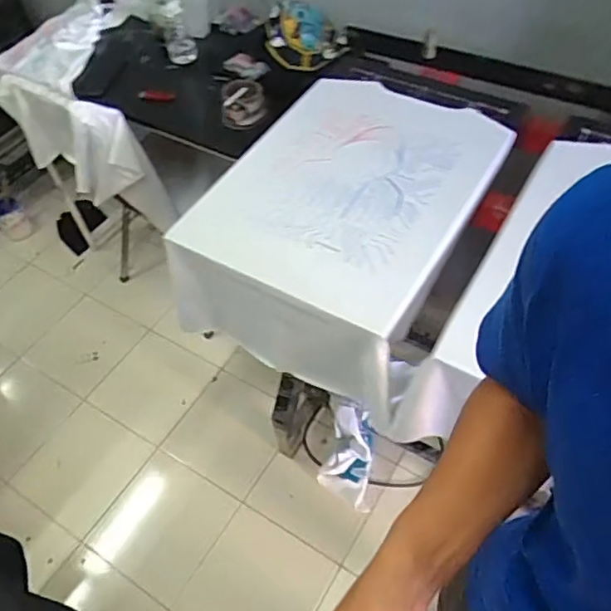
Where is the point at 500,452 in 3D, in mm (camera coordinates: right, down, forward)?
(157, 119, 461)

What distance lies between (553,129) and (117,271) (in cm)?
166.1

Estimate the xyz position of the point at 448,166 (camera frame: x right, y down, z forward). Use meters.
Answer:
(0.256, -0.248, 1.022)

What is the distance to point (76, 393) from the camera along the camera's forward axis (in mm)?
2034

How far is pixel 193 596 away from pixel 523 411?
1.283 meters

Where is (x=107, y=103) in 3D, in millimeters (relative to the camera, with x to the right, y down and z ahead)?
(-449, -459, 1299)

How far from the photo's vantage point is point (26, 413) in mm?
2173

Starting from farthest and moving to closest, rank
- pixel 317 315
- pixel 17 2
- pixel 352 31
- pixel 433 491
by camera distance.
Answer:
pixel 17 2 → pixel 352 31 → pixel 317 315 → pixel 433 491

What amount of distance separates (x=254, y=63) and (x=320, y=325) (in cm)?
81.4

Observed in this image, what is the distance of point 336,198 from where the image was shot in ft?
3.198

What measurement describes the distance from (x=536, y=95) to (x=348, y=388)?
706 millimetres

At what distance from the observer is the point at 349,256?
0.887m

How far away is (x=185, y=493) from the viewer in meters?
1.596

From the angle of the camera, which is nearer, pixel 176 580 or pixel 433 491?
pixel 433 491

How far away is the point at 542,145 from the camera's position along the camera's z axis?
1.054m

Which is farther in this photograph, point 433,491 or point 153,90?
point 153,90

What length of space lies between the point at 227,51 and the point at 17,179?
4.352ft

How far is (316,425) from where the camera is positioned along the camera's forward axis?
5.553 feet

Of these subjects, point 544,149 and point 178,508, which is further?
point 178,508

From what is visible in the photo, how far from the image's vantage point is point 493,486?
17.81 inches

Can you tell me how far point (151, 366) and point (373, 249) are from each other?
1158mm

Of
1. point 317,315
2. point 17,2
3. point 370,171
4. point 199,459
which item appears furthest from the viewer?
point 17,2

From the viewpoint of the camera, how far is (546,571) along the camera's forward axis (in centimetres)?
42.2
